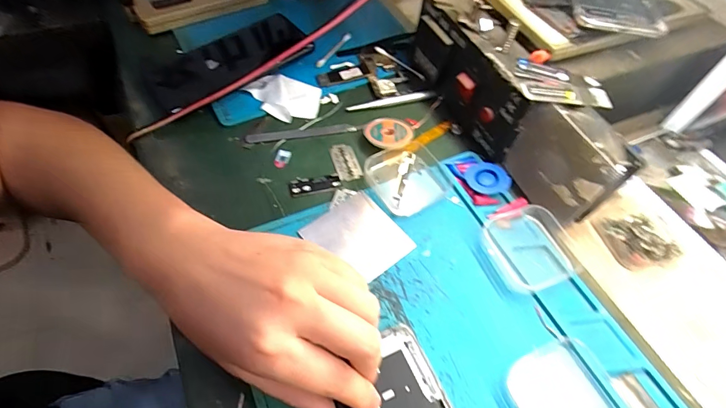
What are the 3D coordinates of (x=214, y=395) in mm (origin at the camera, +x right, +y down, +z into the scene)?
(-93, 120, 241)

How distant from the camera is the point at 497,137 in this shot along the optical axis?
0.336 m

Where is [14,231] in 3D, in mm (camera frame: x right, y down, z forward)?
(-961, 77, 1060)

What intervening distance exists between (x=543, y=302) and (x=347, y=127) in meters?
0.227

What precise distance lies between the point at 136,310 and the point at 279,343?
41.24 inches

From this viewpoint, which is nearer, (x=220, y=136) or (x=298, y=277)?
(x=298, y=277)

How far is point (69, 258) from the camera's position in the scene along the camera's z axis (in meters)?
1.058

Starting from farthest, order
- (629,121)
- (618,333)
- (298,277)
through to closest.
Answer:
(629,121)
(618,333)
(298,277)

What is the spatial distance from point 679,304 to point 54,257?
1.322m

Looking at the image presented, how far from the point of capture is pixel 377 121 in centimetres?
37.4

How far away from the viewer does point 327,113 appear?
1.253 feet

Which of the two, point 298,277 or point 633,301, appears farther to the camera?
point 633,301

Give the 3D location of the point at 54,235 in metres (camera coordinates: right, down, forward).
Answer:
(-0.852, 0.086, 1.061)

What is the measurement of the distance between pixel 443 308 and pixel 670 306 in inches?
7.06

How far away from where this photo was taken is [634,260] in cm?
31.5

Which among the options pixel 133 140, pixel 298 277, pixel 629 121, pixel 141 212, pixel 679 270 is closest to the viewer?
pixel 298 277

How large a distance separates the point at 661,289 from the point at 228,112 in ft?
1.319

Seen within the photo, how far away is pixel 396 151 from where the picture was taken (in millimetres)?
351

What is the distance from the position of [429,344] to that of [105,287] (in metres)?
1.090

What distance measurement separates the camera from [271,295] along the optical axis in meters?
0.190

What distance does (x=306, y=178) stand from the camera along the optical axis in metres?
0.333

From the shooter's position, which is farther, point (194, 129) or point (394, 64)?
point (394, 64)

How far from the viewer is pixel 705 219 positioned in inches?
13.49
